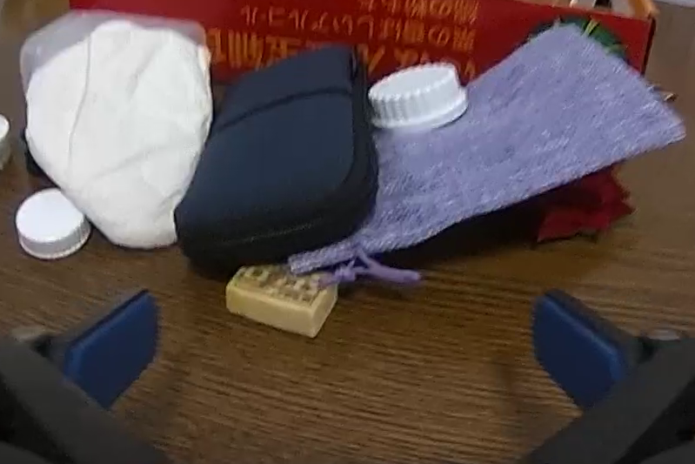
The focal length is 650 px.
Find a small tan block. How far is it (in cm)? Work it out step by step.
Pixel: (281, 298)
Endpoints: (228, 283), (331, 310)
Apparent size = √((331 - 228)² + (310 - 283)²) = 106 px
Real size ≈ 3.4 cm
Distance = focal length × real size / apparent size = 650 × 3.4 / 106 = 20.8 cm
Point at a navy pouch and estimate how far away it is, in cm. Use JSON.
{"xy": [284, 157], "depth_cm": 21.9}
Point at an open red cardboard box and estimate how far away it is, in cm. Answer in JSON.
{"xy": [349, 17], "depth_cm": 31.8}
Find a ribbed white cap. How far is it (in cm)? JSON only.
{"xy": [418, 97], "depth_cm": 25.5}
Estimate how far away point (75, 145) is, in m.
0.235
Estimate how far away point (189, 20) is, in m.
0.340
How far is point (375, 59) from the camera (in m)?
0.326
